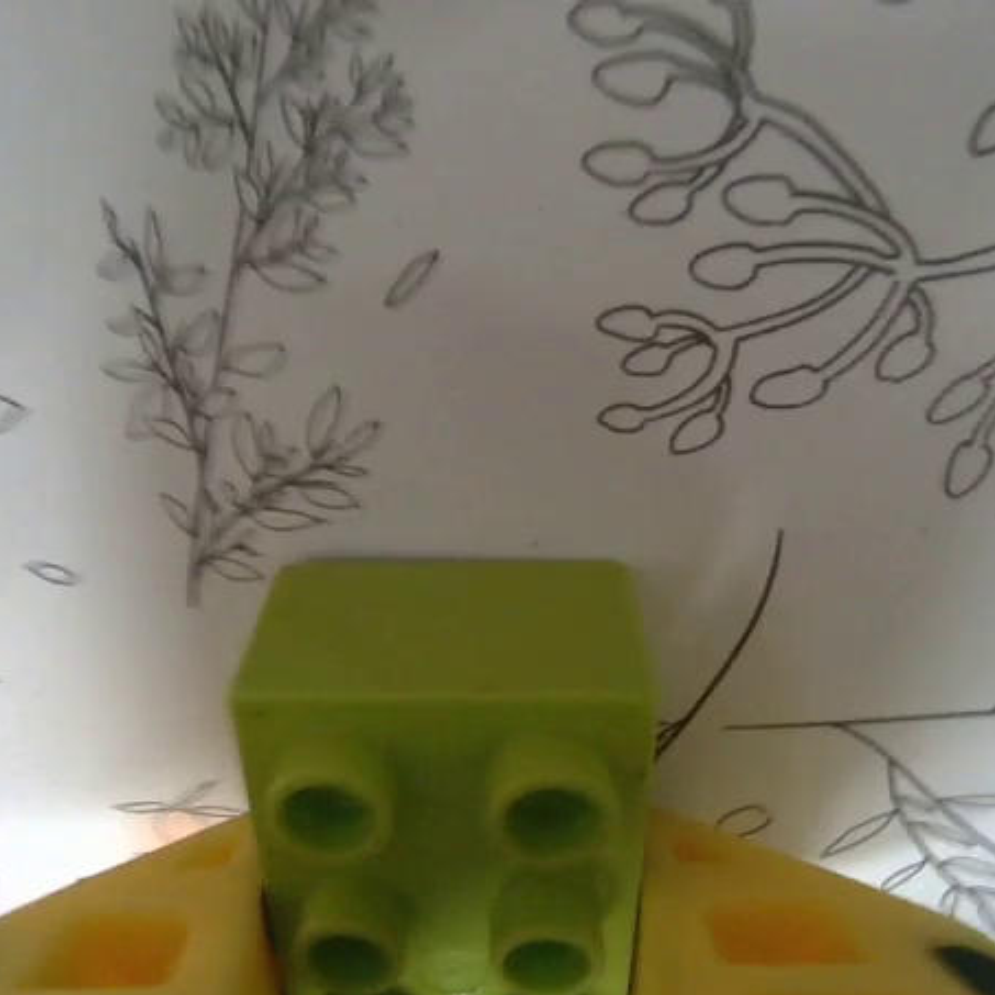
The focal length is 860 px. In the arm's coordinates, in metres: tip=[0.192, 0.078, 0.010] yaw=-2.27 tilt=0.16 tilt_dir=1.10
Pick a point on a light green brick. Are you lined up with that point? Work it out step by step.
Light green brick: at (444, 747)
Going straight down, the gripper lands at: (450, 853)
Error right in the picture: about 0.002 m
Error up in the picture: about 0.028 m
Picture right, in the arm's axes = (cos(yaw), sin(yaw)) = (cos(-2.27), sin(-2.27)) = (-0.644, -0.765)
Picture up, in the arm's axes = (-sin(yaw), cos(yaw)) = (0.765, -0.644)
Move = error right * picture right + error up * picture up = 0.002 * (-0.644, -0.765) + 0.028 * (0.765, -0.644) = (0.020, -0.020) m
New position = tip + move = (0.192, 0.078) + (0.020, -0.020) = (0.212, 0.058) m
Length of the move = sqrt(0.020^2 + (-0.020)^2) = 0.028 m
Lined up (within 0.02 m)? 0.028 >= 0.02, so no
